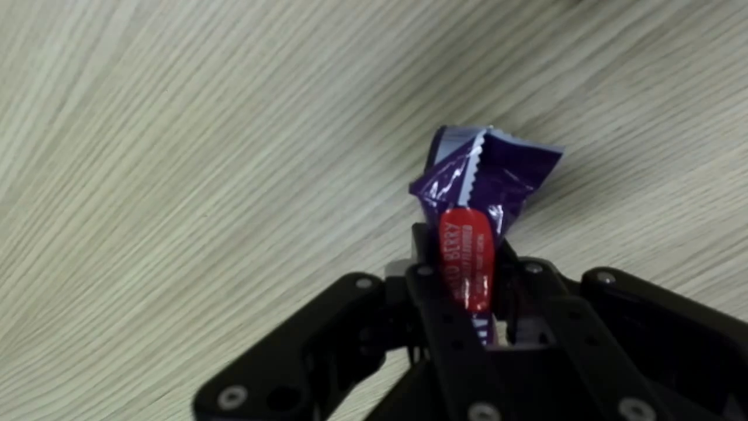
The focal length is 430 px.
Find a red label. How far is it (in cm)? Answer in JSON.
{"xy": [466, 238], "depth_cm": 13.9}
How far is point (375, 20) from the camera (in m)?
0.16
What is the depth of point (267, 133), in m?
0.19
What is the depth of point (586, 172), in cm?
17.1
